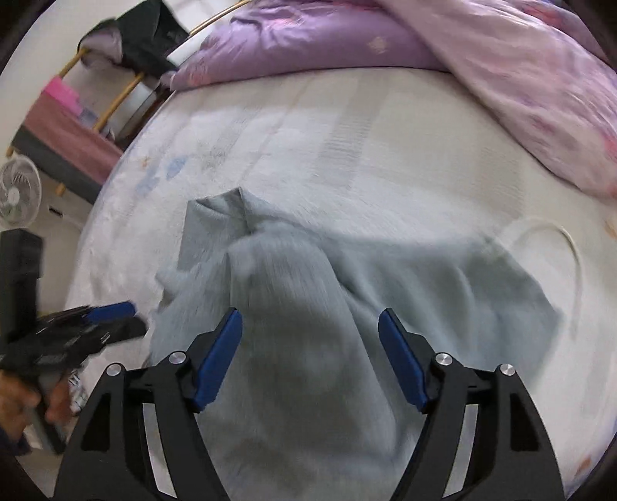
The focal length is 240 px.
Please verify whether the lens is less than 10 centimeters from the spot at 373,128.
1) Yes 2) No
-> 2
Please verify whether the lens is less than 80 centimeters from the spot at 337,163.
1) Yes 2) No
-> 1
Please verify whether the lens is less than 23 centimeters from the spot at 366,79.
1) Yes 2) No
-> 2
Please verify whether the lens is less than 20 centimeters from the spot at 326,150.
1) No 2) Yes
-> 1
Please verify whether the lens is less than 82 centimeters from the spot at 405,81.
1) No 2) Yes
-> 2
